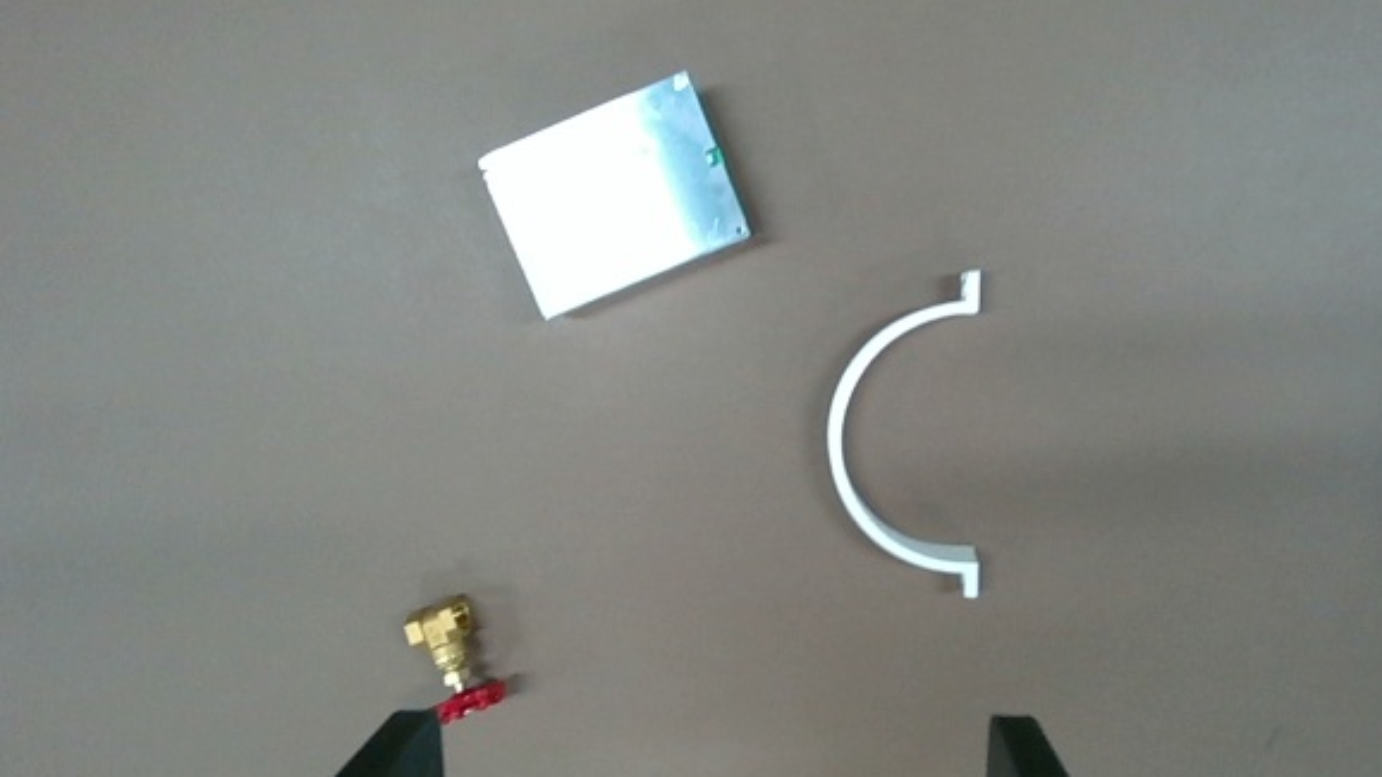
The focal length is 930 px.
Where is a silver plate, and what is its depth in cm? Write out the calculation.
Pixel: (613, 197)
Edges: (510, 238), (721, 153)
Span in pixels = √((721 - 510)² + (238 - 153)²) = 227 px
Physical span ≈ 13.1 cm
Distance from the camera = focal length · physical span / span in pixels = 930 · 13.1 / 227 = 53.7 cm
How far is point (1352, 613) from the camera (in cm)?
59.2
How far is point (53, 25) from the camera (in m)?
0.56
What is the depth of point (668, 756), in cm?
62.4
